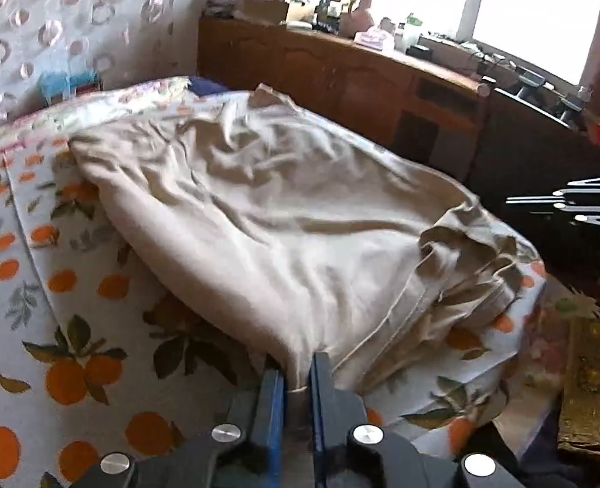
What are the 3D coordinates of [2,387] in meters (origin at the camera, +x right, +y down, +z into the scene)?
(-0.152, 0.068, 0.128)

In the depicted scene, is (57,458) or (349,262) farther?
(349,262)

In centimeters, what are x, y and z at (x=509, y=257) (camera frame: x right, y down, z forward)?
(16.6, 0.7, 25.5)

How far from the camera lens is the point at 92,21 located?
4.616ft

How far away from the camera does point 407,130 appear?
1.369 metres

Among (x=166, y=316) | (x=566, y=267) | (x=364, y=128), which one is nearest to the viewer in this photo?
(x=166, y=316)

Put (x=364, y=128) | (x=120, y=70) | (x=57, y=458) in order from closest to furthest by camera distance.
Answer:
(x=57, y=458)
(x=364, y=128)
(x=120, y=70)

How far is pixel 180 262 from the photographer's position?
16.2 cm

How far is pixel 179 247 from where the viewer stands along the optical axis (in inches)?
6.66

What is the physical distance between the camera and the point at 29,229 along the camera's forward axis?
0.218m

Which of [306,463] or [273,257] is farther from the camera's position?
[273,257]

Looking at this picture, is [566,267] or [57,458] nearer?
[57,458]

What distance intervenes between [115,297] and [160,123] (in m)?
0.205

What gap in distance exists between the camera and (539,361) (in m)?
0.453

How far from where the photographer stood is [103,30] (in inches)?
58.11

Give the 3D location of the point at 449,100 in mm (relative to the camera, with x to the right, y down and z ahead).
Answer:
(540, -532, 1176)

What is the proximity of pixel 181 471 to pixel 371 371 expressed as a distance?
0.130 metres

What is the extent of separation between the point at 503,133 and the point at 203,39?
184.8 centimetres

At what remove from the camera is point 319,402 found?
90 mm

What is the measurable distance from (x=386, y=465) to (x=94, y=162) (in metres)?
0.291

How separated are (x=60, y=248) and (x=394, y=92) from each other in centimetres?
135.5

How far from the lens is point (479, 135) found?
28.13 inches

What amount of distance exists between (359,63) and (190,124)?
1.244 metres
